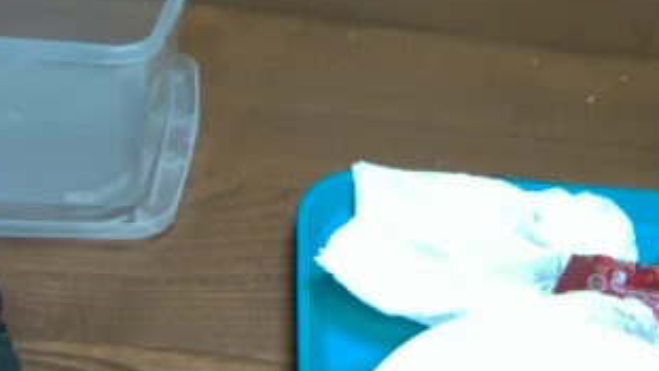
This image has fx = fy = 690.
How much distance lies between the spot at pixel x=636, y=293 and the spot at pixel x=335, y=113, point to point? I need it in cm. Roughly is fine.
roughly 24 cm
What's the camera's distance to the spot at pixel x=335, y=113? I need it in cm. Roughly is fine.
roughly 48 cm
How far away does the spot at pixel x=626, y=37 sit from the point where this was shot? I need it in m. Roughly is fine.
roughly 0.62 m
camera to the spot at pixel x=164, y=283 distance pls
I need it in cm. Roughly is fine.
roughly 33 cm
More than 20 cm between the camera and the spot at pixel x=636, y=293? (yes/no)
yes
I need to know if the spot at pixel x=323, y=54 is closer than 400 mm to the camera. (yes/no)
no
